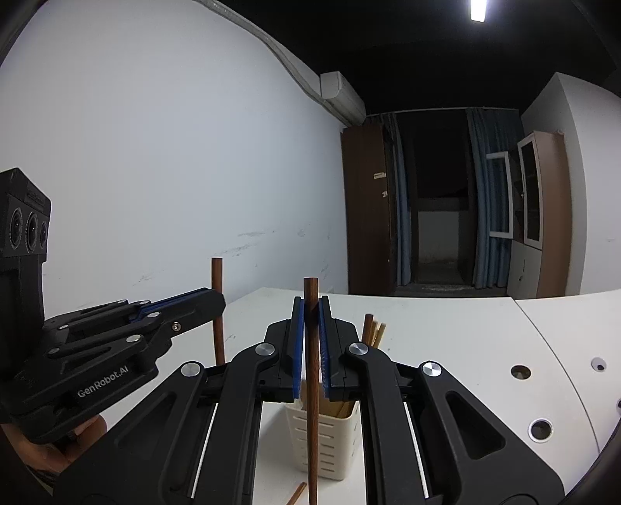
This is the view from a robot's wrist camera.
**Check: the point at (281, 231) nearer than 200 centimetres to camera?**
Yep.

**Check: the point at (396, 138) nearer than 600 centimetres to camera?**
Yep.

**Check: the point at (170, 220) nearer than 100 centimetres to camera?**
Yep.

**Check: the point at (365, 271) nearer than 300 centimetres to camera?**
Yep.

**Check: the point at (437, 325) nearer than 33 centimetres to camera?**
Nope.

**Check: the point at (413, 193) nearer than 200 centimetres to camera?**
Nope.

